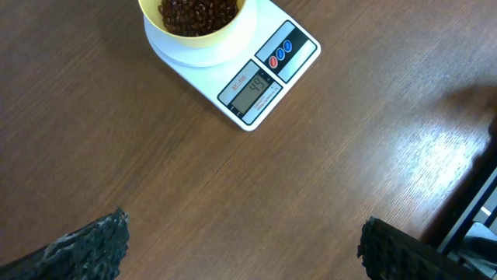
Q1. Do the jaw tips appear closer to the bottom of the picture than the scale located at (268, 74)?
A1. Yes.

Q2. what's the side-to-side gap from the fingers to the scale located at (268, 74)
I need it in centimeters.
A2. It comes to 2.5 cm to the right.

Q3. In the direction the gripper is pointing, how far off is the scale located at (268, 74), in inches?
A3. It's 10.1 in.

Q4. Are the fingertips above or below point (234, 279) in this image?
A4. In the image, the fingertips are above point (234, 279).

